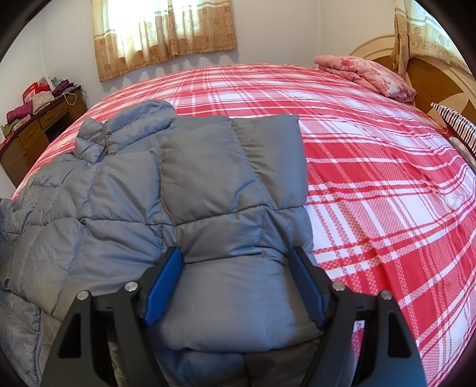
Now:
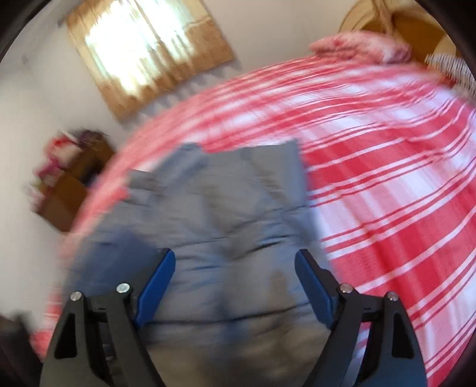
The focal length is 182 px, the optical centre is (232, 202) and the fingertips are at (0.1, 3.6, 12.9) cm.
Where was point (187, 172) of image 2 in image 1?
[150, 132]
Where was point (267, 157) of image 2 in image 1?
[258, 124]
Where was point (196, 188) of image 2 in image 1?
[153, 147]
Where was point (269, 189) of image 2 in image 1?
[255, 167]
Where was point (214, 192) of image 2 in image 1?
[175, 155]
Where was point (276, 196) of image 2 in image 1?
[264, 181]
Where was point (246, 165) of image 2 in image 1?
[227, 129]
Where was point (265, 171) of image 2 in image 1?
[253, 141]
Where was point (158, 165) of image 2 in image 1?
[115, 115]
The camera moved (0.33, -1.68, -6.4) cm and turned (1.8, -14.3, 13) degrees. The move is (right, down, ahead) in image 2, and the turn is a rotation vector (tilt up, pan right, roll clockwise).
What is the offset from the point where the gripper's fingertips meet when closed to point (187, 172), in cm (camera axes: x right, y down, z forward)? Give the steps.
Same point in image 1: (150, 132)
Lens distortion: too large to triangulate
Estimated depth ≈ 29.8 cm
Right of the camera ≈ -7.5 cm
Down from the camera ≈ -5.1 cm
From the fingertips = (right, down, depth) - fingertips = (-7.5, -5.1, 29.8) - (0.1, 3.6, 12.9) = (-7.6, -8.7, 16.9) cm
Would the fingertips close on that exact spot? no
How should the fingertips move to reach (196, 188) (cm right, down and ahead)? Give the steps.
Same point in image 1: (153, 147)
Lens distortion: too large to triangulate
Estimated depth ≈ 26.1 cm
Right of the camera = (x - centre x) * depth / focal length = (196 - 232) * 26.1 / 182 = -5.2 cm
Down from the camera = (y - centre y) * depth / focal length = (188 - 202) * 26.1 / 182 = -2.0 cm
From the fingertips = (right, down, depth) - fingertips = (-5.2, -2.0, 26.1) - (0.1, 3.6, 12.9) = (-5.3, -5.6, 13.2) cm
Would the fingertips close on that exact spot? no
